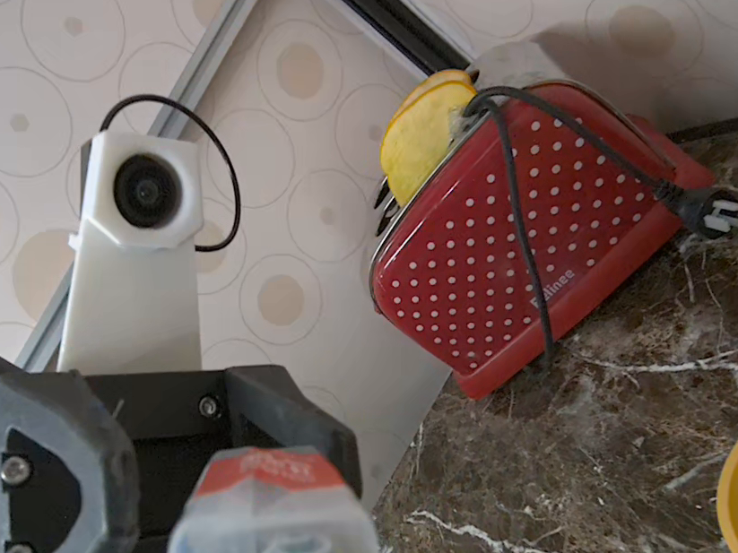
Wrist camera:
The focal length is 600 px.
Find the distance between the point at x=263, y=272 and the camera. In cm, please. Answer: 72.1 cm
Depth to the point at x=471, y=411, please. In cm, please. Answer: 65.4 cm
What's the camera depth reading for the point at x=76, y=161? In cm, please. Answer: 64.1 cm
